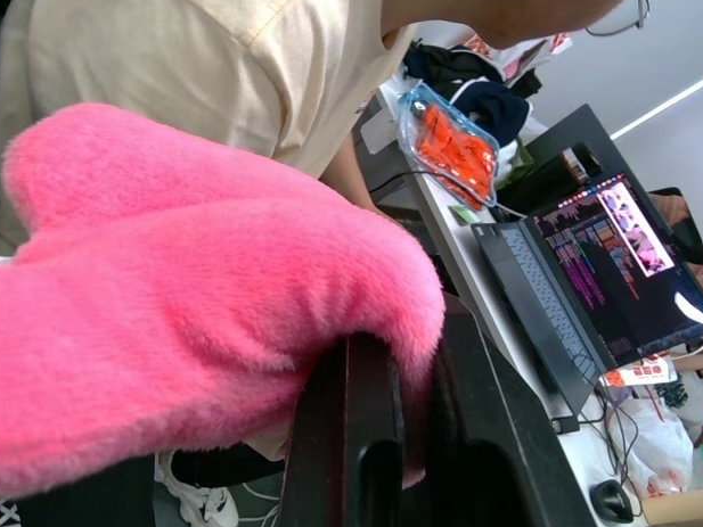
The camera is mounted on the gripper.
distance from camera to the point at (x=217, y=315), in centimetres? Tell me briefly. The estimated depth of the point at (x=217, y=315) from the camera is 6.5 centimeters.
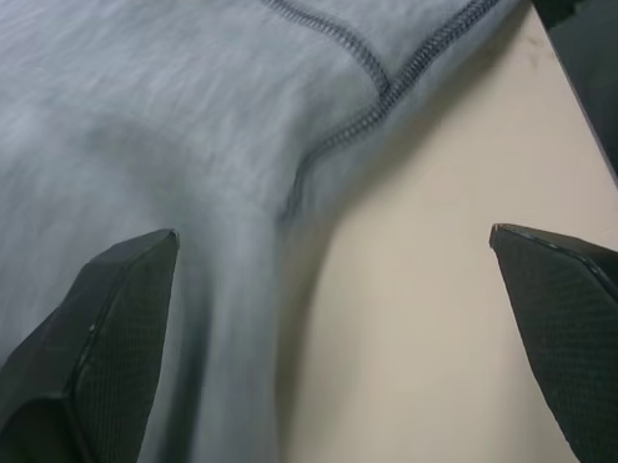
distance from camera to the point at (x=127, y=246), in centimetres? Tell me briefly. The estimated depth of the point at (x=127, y=246) from the camera is 8.5 centimeters.
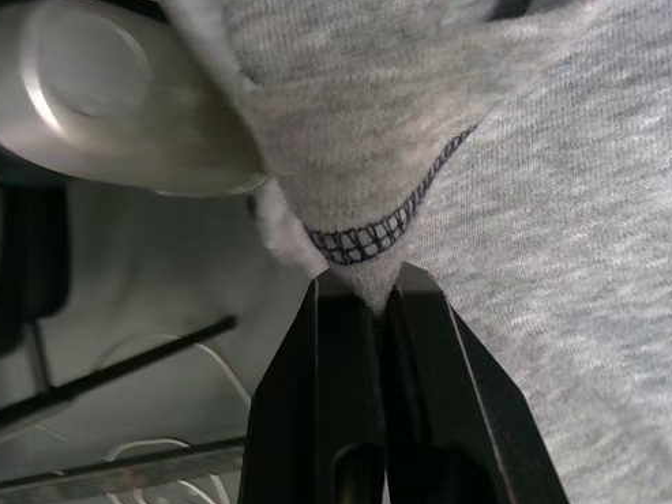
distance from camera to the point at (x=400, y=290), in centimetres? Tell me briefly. The estimated depth of the point at (x=400, y=290) from the camera is 7.7 centimeters.
